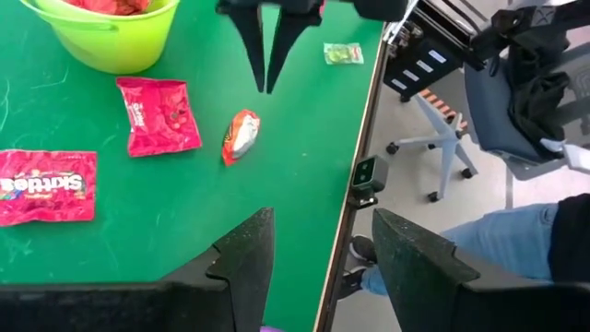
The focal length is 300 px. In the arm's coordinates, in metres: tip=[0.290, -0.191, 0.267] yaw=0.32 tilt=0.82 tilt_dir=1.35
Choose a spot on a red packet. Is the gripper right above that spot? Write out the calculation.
Red packet: at (48, 179)
Spot straight below the gripper: (193, 253)
Gap right in the image ≈ -0.143 m
Gap up in the image ≈ 0.065 m
Image right, in the arm's axes = (cos(yaw), sin(yaw)) = (cos(0.32), sin(0.32)) = (0.949, 0.315)
Image up, in the arm's axes = (-sin(yaw), cos(yaw)) = (-0.315, 0.949)
Move = gap right · image right + gap up · image up = -0.143 · (0.949, 0.315) + 0.065 · (-0.315, 0.949) = (-0.156, 0.017) m
Target = tip + move = (0.290, -0.191) + (-0.156, 0.017) = (0.134, -0.174) m
Distance to move = √((-0.156)² + 0.017²) = 0.157 m
Lined up (within 0.02 m)? 0.157 ≥ 0.02, so no
